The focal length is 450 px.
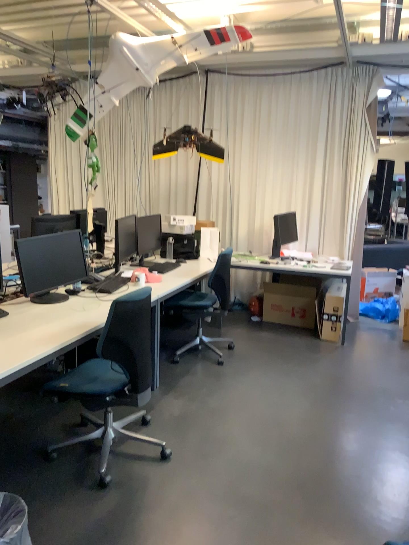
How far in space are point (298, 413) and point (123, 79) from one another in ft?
10.0

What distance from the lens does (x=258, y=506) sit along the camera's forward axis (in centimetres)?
219

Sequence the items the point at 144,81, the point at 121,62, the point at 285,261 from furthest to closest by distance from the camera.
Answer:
the point at 285,261, the point at 144,81, the point at 121,62

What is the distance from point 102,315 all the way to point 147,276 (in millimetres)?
1053

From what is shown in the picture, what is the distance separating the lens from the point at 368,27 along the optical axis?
419 centimetres

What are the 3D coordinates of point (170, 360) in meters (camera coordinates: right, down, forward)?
(-0.30, 0.76, 3.90)

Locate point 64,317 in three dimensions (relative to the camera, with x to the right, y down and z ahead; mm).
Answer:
(-832, 273, 2668)

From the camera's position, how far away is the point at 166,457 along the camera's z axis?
253 centimetres

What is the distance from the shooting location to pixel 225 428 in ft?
9.47

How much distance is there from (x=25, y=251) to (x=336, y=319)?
9.88ft

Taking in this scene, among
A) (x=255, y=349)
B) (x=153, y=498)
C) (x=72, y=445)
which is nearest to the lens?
(x=153, y=498)

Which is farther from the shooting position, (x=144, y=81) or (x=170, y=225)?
(x=170, y=225)

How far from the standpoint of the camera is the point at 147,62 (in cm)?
382

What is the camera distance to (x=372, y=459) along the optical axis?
102 inches

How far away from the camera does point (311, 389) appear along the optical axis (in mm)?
3471

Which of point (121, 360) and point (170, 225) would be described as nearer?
point (121, 360)

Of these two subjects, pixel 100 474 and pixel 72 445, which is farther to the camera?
pixel 72 445

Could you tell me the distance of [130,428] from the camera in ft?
9.10

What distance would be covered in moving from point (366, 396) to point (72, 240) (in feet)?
7.95

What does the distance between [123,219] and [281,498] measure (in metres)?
2.36

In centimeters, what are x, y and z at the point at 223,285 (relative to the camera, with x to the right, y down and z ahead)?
(18, 14, 438)

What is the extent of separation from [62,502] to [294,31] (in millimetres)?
4330

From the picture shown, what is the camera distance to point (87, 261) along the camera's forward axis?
3512 mm
